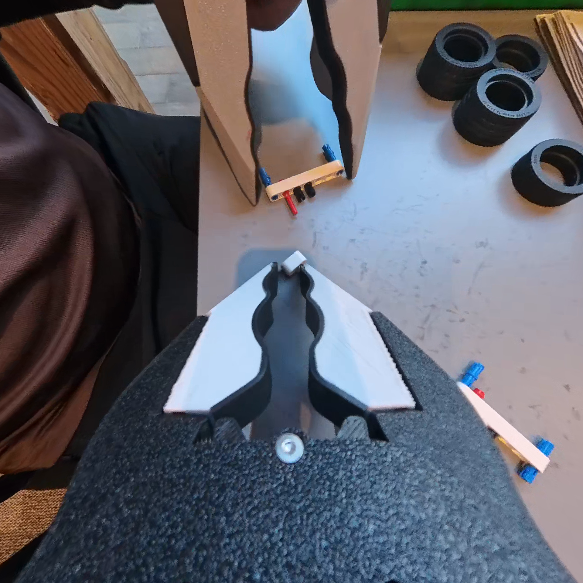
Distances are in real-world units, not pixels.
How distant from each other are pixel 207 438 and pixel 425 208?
17.9 cm

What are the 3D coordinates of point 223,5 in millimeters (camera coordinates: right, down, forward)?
(-27, -115, 99)

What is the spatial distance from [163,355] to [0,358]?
16.7cm

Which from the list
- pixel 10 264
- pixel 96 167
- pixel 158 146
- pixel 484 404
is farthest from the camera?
pixel 158 146

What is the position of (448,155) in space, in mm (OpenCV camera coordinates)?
(112, -97, 175)

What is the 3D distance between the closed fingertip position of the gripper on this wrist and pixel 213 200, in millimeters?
73

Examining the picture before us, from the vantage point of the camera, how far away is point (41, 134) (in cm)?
18.8

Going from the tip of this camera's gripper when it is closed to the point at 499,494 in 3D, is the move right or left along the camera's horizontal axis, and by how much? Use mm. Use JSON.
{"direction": "right", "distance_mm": 42}

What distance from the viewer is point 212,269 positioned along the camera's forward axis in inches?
6.13

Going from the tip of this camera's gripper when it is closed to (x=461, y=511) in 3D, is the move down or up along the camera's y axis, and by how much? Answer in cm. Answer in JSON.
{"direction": "down", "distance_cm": 5.3}

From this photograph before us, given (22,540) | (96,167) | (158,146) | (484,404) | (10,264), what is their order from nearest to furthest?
(484,404) < (10,264) < (96,167) < (158,146) < (22,540)

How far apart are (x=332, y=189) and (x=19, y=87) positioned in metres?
0.457

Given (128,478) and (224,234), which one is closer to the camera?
(128,478)

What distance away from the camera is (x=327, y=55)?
0.123 meters

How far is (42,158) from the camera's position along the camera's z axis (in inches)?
7.06

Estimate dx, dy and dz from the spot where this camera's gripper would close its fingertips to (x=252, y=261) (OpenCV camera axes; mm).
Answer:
(-25, -5, 4)

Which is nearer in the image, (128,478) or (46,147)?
(128,478)

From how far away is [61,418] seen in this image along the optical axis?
0.208m

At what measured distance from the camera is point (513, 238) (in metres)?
0.160

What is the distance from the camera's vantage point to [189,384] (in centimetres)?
6.9

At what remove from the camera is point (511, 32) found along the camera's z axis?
0.200 metres

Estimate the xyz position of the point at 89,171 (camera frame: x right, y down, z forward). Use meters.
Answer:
(-0.182, -0.108, 0.220)

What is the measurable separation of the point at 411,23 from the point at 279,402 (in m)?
0.311

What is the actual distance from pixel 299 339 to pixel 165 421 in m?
0.093

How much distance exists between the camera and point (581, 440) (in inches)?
5.22

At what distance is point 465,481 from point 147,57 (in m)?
1.625

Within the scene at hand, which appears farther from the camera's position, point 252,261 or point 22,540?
point 22,540
